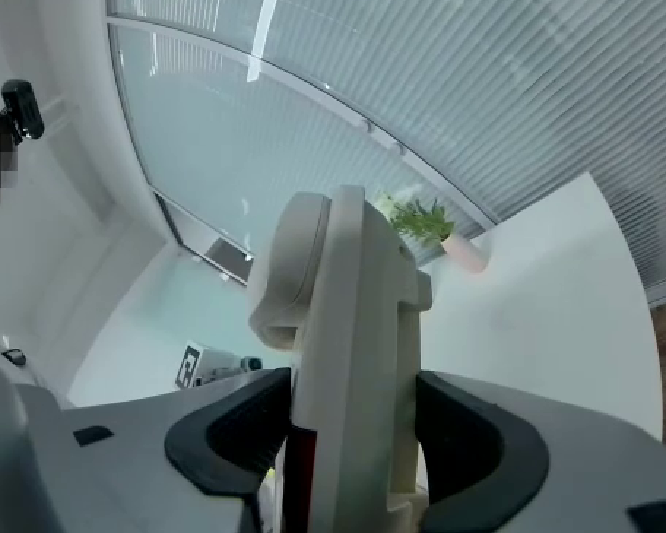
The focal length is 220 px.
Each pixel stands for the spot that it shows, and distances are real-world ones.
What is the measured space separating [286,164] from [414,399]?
0.703 meters

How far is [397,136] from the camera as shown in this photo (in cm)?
45.0

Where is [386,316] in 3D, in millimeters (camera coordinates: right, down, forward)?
(23, 22, 93)

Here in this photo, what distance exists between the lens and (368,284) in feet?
0.299

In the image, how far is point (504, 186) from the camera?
41.2 centimetres

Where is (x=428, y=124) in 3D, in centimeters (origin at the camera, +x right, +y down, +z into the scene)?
(20.3, -30.7, 40.0)

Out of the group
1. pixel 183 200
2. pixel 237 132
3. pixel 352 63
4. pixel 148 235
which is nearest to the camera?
pixel 352 63

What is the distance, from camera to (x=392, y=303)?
9.7 cm

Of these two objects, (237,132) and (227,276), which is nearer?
(237,132)

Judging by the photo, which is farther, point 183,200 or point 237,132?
point 183,200

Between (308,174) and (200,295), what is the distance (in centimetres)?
171.6

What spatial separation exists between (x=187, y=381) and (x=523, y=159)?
2.252 feet

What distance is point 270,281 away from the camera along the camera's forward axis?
0.091 m

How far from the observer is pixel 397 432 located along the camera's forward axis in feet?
0.279

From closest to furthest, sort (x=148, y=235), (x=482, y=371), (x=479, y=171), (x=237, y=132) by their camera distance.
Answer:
(x=482, y=371) < (x=479, y=171) < (x=237, y=132) < (x=148, y=235)

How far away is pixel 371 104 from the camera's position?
417 mm

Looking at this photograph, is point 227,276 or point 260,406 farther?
point 227,276

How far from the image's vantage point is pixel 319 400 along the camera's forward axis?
71 mm

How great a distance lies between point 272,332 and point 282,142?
0.633 meters

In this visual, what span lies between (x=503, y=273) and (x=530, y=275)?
65 millimetres

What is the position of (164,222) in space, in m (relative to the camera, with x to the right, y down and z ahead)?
(-1.395, -0.351, 1.580)

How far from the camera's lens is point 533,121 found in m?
0.282

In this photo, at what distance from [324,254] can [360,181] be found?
1.829 feet
